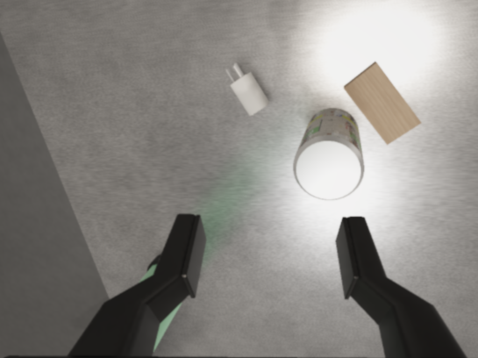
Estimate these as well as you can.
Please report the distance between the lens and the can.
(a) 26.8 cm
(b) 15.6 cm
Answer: a
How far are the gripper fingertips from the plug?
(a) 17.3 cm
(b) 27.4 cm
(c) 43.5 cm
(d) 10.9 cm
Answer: b
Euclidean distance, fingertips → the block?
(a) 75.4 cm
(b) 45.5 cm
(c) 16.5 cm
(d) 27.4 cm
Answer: d
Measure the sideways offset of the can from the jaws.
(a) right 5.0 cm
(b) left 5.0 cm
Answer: a
